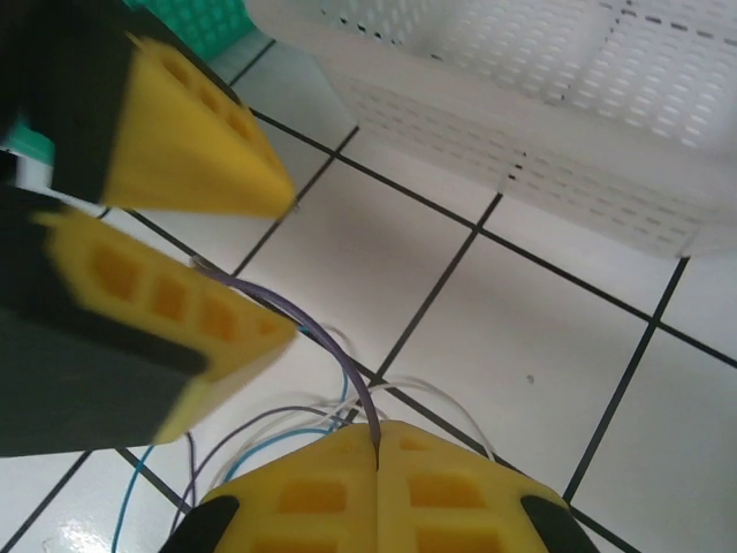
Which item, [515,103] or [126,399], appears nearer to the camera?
[126,399]

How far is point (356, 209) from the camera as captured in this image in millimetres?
266

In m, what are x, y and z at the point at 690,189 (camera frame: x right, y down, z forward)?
(0.097, -0.028, 0.136)

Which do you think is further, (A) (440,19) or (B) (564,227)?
(A) (440,19)

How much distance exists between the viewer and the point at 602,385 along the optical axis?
0.215m

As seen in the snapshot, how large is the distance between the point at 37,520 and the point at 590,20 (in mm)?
428

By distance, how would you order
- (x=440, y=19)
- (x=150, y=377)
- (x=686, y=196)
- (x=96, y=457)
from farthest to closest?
(x=440, y=19) → (x=96, y=457) → (x=686, y=196) → (x=150, y=377)

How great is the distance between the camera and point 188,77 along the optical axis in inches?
5.22

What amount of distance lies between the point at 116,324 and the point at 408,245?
189 mm

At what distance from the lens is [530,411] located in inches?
8.41

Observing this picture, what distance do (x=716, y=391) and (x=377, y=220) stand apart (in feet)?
0.610

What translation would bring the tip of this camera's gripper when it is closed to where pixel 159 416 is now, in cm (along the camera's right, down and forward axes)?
(-4.6, -0.6, 0.1)

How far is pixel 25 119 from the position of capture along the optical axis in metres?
0.121

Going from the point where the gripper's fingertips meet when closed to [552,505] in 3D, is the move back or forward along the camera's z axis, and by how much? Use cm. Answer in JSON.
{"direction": "back", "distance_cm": 3.2}

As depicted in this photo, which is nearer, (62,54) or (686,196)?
(62,54)

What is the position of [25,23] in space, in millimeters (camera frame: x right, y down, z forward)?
(-76, -57, 101)

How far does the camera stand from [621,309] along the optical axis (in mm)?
228

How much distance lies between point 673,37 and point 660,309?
186mm

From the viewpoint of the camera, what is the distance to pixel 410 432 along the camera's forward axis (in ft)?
0.277

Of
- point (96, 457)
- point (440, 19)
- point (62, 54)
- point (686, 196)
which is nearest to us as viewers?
point (62, 54)

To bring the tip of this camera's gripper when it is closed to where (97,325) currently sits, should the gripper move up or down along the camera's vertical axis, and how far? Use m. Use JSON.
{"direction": "up", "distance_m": 0.027}

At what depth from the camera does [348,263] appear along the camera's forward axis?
0.829 feet

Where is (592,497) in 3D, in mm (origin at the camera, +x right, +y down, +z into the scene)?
(98, 95, 197)

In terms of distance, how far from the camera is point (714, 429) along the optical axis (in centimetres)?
20.3

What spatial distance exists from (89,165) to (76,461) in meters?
0.163

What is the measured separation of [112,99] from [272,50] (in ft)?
0.756

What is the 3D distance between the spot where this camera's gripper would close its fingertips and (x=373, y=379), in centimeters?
13.4
